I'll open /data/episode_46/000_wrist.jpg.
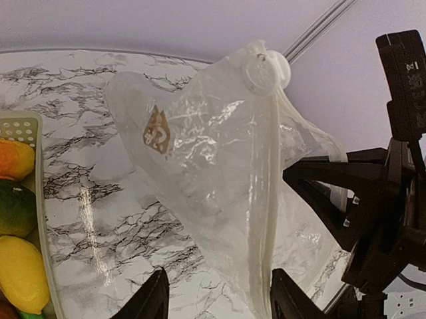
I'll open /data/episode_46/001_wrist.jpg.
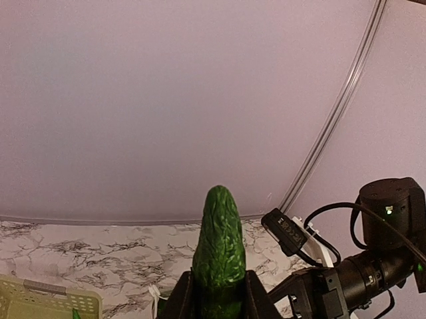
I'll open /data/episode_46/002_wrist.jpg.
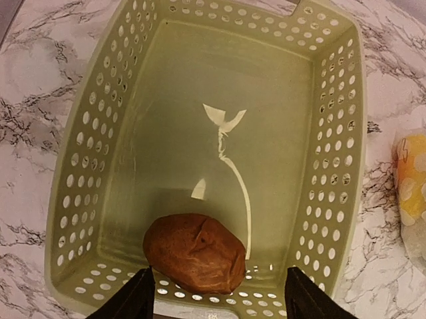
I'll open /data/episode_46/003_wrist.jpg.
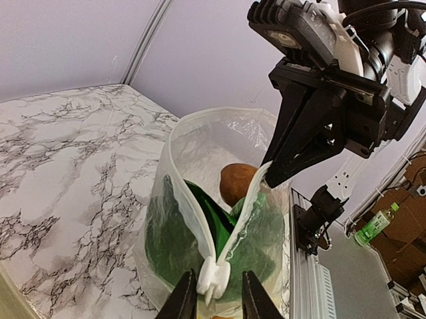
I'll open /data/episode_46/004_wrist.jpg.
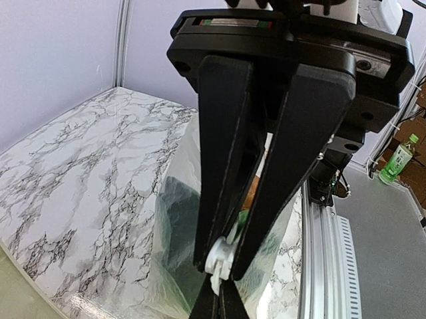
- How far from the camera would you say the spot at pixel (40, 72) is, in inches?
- About 17 in
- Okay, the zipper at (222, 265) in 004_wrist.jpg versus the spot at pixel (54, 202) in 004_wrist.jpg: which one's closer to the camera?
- The zipper at (222, 265) in 004_wrist.jpg
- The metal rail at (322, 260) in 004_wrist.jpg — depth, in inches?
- About 15 in
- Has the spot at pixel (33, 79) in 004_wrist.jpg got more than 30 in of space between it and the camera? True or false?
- False
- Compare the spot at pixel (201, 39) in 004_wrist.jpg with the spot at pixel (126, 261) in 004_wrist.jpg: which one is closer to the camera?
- The spot at pixel (201, 39) in 004_wrist.jpg
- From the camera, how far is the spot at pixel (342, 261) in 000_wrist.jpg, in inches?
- About 21 in
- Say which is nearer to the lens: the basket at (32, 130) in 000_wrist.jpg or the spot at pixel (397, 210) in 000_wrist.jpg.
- The spot at pixel (397, 210) in 000_wrist.jpg
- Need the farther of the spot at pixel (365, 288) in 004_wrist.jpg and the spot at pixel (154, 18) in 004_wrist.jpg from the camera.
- The spot at pixel (154, 18) in 004_wrist.jpg
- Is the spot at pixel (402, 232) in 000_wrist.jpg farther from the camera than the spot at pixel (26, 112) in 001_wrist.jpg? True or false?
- False
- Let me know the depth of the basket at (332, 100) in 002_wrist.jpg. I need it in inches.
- About 8 in
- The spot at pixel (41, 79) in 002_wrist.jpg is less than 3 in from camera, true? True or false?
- False
